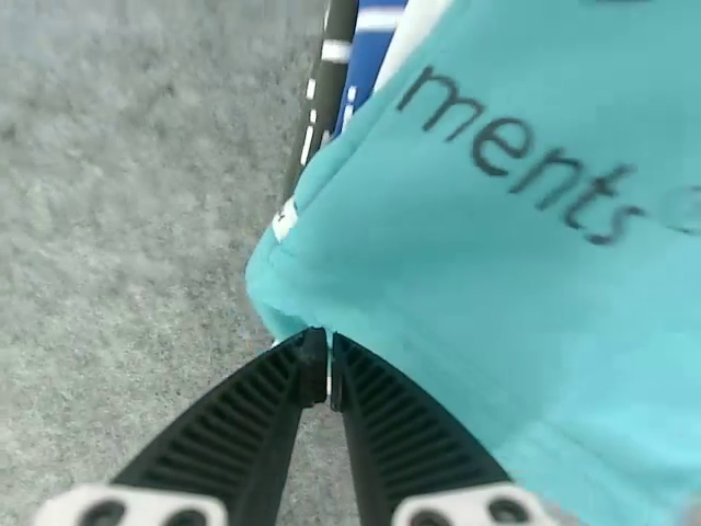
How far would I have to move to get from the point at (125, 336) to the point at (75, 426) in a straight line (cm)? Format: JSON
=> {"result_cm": 5.7}
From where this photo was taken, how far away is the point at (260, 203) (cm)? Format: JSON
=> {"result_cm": 20.9}
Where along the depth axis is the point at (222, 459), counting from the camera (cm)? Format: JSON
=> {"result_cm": 8.6}
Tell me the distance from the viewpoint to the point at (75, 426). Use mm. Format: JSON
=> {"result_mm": 241}
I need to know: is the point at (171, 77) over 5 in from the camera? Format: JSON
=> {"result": true}
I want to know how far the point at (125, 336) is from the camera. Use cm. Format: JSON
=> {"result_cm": 22.7}
